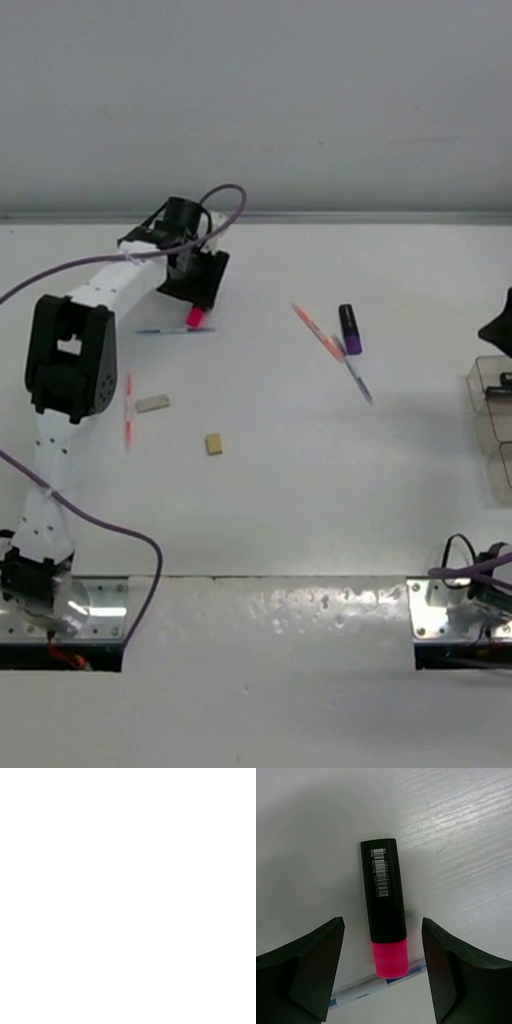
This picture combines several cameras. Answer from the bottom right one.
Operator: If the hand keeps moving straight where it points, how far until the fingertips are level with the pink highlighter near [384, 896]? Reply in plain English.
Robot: The forward distance from the fingertips along the gripper's pointing direction to the pink highlighter near [384, 896] is 1.0 centimetres.
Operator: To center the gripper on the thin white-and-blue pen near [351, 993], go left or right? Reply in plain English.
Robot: Compared with the jaws, the thin white-and-blue pen near [351, 993] is off to the left.
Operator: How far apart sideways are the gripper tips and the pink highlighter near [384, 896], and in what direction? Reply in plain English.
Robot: Centering the tool tip on the pink highlighter near [384, 896] calls for a sideways translation of 0.3 centimetres right.
